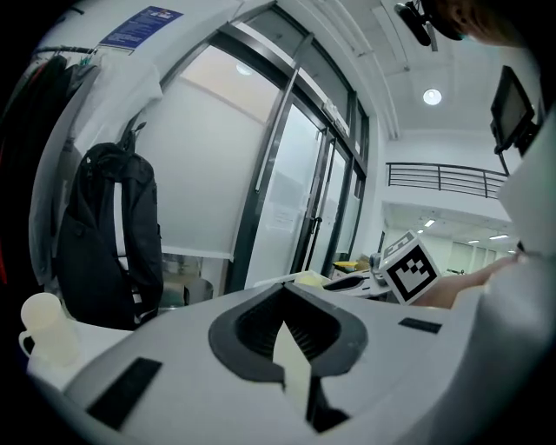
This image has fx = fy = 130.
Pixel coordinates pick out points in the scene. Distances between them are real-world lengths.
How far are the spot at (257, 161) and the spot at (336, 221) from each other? Roughly 1652 mm
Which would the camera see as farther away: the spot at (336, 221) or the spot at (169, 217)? The spot at (336, 221)
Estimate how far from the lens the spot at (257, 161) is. Roughly 1046 mm
